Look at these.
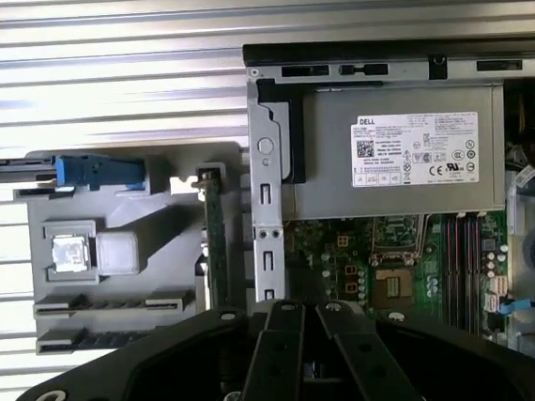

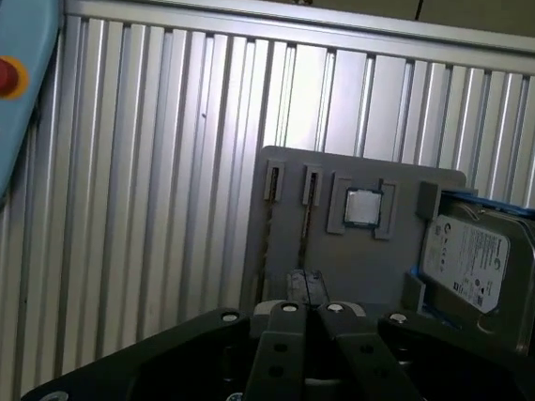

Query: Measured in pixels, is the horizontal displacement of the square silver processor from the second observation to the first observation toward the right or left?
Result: left
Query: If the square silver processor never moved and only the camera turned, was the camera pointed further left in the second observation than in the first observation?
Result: yes
